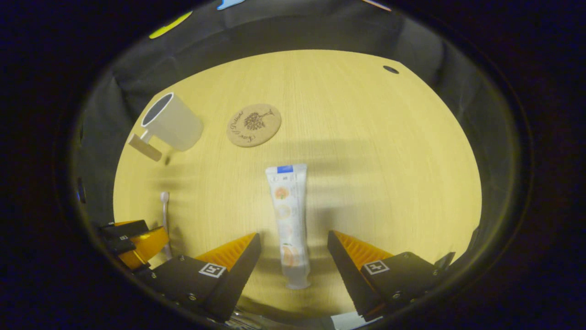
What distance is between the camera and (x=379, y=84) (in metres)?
0.237

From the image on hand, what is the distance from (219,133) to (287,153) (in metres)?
0.132

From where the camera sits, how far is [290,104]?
229mm

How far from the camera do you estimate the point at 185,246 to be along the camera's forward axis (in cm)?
15.8

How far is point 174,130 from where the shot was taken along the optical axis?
164mm

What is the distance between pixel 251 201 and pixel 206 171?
0.316 ft

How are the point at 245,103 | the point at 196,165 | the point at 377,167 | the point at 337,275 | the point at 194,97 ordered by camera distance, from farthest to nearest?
the point at 194,97
the point at 245,103
the point at 196,165
the point at 377,167
the point at 337,275

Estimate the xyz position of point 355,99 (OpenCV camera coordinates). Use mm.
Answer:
(112, -143, 222)

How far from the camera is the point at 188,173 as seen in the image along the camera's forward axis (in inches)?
7.97

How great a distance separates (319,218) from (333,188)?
1.74 inches

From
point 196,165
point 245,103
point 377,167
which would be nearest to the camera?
point 377,167

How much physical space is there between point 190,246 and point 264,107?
0.296 metres

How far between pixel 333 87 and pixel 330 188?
8.59 inches

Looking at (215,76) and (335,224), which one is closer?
(335,224)

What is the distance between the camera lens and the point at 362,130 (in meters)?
0.196

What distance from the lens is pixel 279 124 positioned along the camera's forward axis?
21.2cm

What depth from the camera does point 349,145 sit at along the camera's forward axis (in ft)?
0.624

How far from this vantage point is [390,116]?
0.662 ft

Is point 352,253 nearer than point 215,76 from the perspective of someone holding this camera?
Yes

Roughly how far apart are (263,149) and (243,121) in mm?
74

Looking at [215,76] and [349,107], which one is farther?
[215,76]

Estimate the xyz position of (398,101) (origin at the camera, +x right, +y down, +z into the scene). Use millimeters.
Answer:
(215, -156, 214)

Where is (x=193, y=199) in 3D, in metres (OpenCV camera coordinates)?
(-0.156, 0.055, 0.186)
